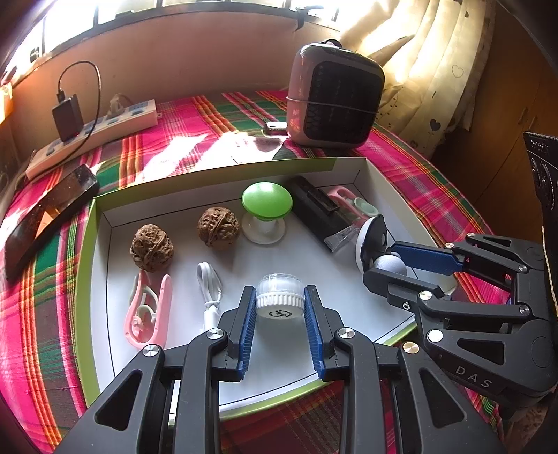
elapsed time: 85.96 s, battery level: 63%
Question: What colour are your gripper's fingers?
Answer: Black

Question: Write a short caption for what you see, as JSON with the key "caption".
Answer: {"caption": "A robot gripper reaching over a tray of small objects on a plaid tablecloth"}

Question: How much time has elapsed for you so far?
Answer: 85.96 s have elapsed.

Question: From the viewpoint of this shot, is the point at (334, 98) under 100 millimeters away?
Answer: no

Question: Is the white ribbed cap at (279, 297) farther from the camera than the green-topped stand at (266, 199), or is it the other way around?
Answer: The green-topped stand is further away.

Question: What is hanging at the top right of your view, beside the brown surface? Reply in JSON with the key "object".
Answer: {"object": "curtain"}

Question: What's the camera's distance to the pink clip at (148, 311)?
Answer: The depth is 99 millimeters.

